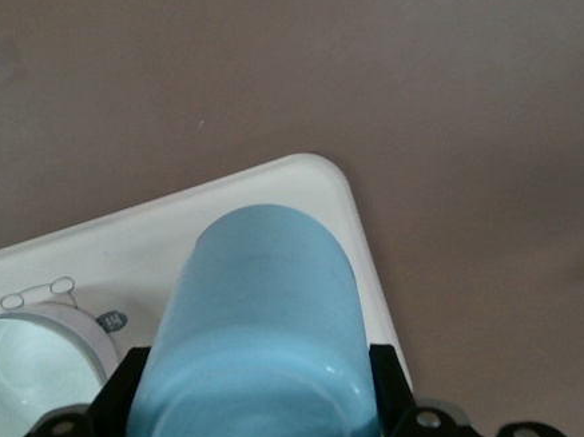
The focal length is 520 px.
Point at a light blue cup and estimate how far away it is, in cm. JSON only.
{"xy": [254, 396], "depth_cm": 11.2}
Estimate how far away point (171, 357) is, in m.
0.12
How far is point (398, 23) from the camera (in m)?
0.36
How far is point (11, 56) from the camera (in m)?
0.36
